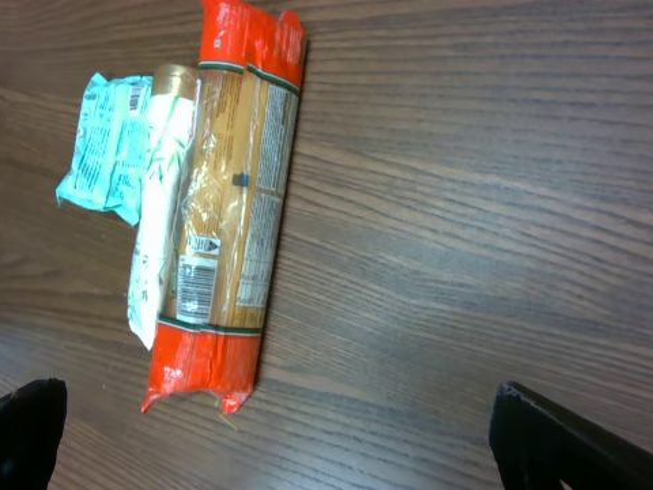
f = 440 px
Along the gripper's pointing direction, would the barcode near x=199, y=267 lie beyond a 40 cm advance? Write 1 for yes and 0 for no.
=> 0
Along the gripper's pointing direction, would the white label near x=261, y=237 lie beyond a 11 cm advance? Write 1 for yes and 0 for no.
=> 1
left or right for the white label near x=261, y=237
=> To grasp the white label near x=261, y=237, the jaws have to slide left.
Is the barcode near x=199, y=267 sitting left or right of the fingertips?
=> In this image, the barcode near x=199, y=267 sits on the gripper's left.
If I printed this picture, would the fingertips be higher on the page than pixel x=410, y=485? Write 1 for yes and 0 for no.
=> 1.
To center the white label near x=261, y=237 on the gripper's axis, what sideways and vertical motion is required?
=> The alignment correction needed for the white label near x=261, y=237 in the gripper's own frame is 1.1 cm left and 5.7 cm down.
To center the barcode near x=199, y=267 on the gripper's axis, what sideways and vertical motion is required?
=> The in-plane displacement from the gripper axis to the barcode near x=199, y=267 amounts to 5.3 cm left and 6.9 cm down.
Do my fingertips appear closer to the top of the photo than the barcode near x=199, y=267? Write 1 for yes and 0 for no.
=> 0.
